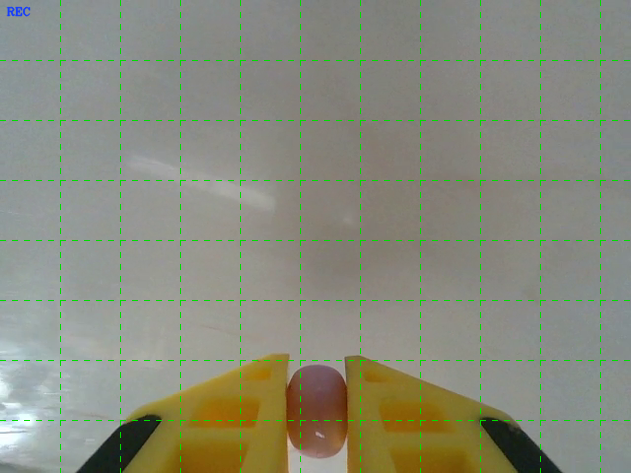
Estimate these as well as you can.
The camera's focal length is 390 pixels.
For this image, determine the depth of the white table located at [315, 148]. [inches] 3.6 inches.
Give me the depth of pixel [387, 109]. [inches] 3.4 inches.
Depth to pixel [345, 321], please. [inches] 4.7 inches.
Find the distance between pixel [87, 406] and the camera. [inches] 6.5 inches.
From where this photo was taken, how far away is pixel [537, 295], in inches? 4.2 inches.
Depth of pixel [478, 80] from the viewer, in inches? 3.1 inches.
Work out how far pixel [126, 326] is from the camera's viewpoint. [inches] 5.3 inches.
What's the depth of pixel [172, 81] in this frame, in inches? 3.4 inches.
